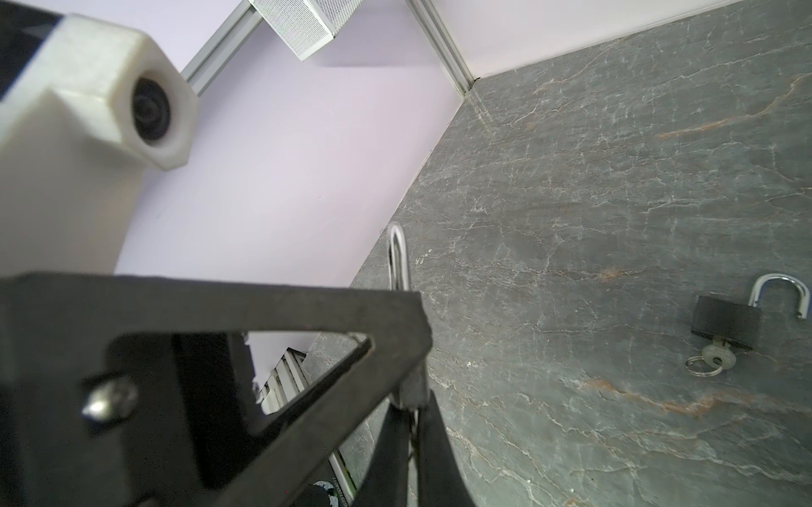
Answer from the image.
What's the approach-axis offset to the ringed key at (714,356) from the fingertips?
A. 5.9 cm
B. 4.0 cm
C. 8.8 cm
C. 8.8 cm
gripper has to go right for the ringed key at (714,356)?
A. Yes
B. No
A. Yes
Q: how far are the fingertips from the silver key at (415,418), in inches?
0.6 in
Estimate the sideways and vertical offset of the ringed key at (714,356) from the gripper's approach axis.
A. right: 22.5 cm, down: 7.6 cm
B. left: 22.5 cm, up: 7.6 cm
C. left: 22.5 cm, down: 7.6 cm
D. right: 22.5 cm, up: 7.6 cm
A. right: 22.5 cm, down: 7.6 cm
